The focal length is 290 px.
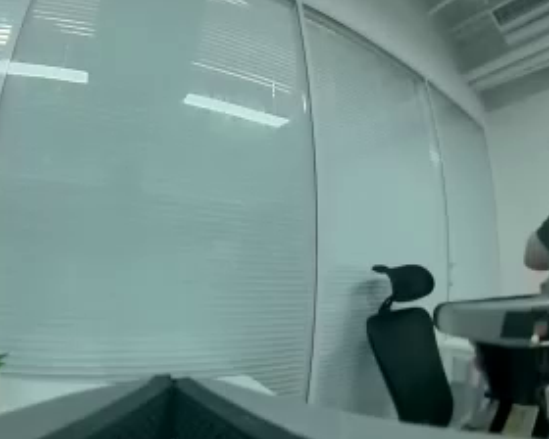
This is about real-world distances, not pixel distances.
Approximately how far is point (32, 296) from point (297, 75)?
46.38 inches

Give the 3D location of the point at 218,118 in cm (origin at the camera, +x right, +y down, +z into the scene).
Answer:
(-16.5, -32.2, 90.2)

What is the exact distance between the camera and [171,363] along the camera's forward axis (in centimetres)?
73.4

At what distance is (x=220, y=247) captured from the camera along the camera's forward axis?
0.859 meters

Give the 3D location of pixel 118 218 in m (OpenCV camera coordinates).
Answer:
(-0.399, -0.005, 0.691)

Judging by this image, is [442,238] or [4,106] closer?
[4,106]

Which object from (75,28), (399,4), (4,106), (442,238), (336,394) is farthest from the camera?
(399,4)

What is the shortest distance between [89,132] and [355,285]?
1101 mm

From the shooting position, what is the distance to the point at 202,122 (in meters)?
0.868

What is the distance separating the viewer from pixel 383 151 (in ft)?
4.654

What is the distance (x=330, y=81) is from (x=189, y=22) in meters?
0.642

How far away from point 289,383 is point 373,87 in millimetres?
1379

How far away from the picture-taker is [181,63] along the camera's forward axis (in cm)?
84.9

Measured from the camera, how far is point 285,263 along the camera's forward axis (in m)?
0.994

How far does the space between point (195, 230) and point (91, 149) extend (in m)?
0.367

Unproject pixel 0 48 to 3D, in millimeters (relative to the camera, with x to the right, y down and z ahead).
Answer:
(-715, -509, 524)

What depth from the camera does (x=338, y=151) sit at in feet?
4.003

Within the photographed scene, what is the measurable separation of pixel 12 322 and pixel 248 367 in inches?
27.50

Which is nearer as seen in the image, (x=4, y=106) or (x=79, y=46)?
(x=4, y=106)

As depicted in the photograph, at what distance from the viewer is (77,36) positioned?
660 millimetres

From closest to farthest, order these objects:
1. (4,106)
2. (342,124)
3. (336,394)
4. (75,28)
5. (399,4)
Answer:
1. (4,106)
2. (75,28)
3. (336,394)
4. (342,124)
5. (399,4)

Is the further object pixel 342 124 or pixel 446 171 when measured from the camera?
pixel 446 171

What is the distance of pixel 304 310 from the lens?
40.54 inches
